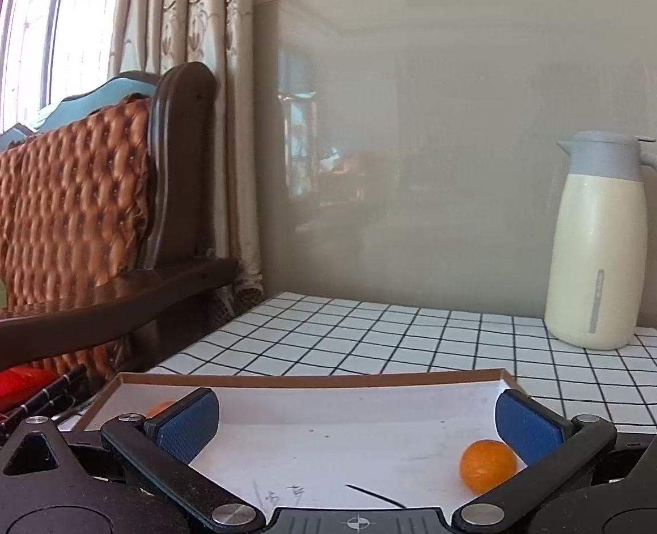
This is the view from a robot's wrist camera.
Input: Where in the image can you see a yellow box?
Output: yellow box not found
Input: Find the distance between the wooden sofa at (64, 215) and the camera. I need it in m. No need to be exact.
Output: 0.66 m
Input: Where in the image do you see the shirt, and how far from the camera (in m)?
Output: not found
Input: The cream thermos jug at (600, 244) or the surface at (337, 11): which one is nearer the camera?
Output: the cream thermos jug at (600, 244)
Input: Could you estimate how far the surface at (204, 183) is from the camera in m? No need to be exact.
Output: 0.69 m
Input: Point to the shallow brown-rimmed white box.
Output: (313, 381)
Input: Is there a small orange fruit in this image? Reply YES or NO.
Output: YES
